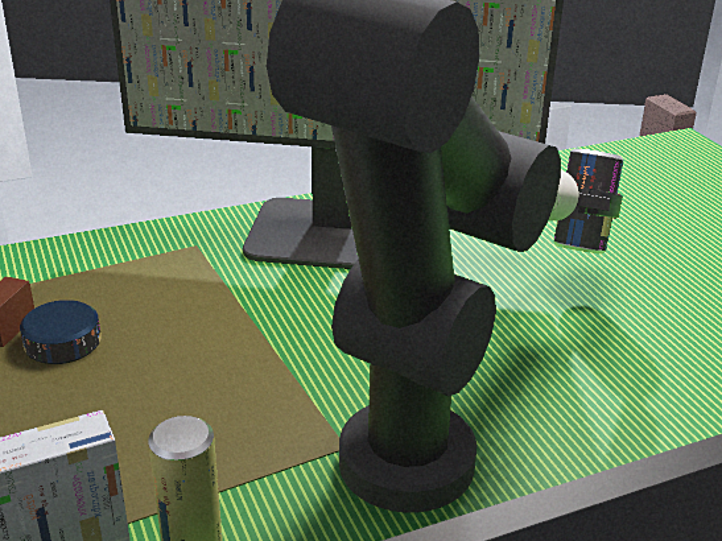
> Estimate how far from the lens the block at x=1, y=310 is.
111.3 centimeters
> Say how far point x=239, y=137 is from the can at x=60, y=331.
36.0 centimeters
> What's the camera's distance to the can at x=60, y=331?
109.6 centimeters
> Which is closer to the camera if you compare point x=239, y=137 and point x=15, y=527?
point x=15, y=527
> Estimate the camera's range to point x=52, y=259.
129.7 centimeters
> Any idea how far the block at x=1, y=310 is from point x=45, y=255?
20.3 centimeters
> I need to know which of point x=503, y=16 and point x=199, y=516 is farther from the camera.
point x=503, y=16
> From where this photo was taken, how far away is point x=469, y=447?
94.4 centimeters
